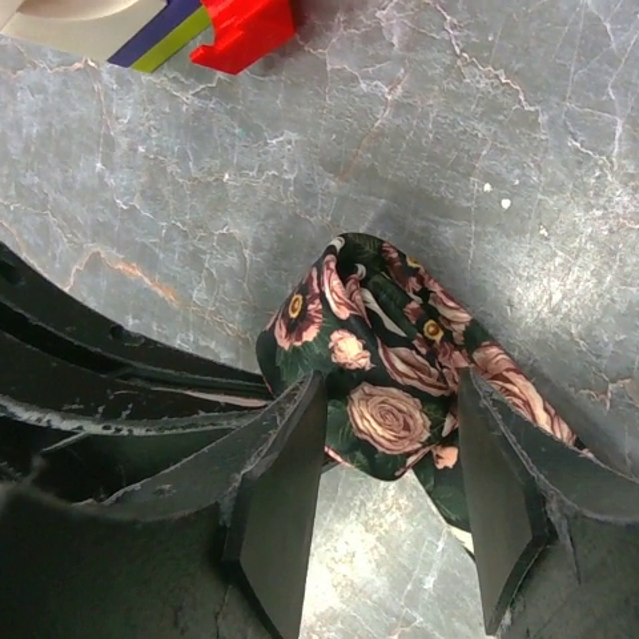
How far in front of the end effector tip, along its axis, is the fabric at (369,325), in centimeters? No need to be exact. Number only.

1

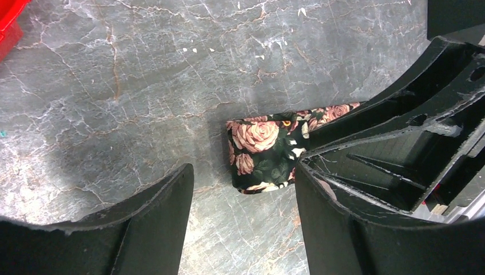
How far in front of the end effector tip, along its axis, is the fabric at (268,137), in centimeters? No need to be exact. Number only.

2

